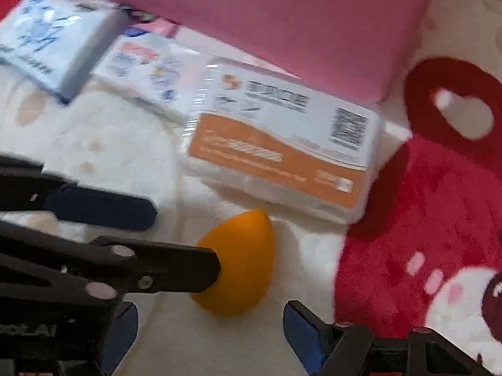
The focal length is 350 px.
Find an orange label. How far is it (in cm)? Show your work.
Position in the image: (280, 147)
Opposite edges: (195, 131), (363, 188)
Size in the image = sqrt((363 - 195)**2 + (188 - 131)**2) = 177 px
Real size ~ 8.0 cm
Distance = focal length * real size / size in the image = 350 * 8.0 / 177 = 15.8 cm
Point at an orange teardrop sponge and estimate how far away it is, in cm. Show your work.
Position in the image: (242, 261)
Opposite edges: (228, 318), (240, 213)
Size in the image = sqrt((240 - 228)**2 + (318 - 213)**2) = 106 px
Real size ~ 4.9 cm
Distance = focal length * real size / size in the image = 350 * 4.9 / 106 = 16.2 cm
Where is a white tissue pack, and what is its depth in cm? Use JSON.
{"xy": [147, 71], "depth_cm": 19.2}
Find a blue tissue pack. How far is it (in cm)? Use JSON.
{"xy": [52, 38], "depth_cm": 22.0}
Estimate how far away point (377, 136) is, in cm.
14.6
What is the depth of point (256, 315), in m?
0.172
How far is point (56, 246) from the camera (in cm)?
9.4
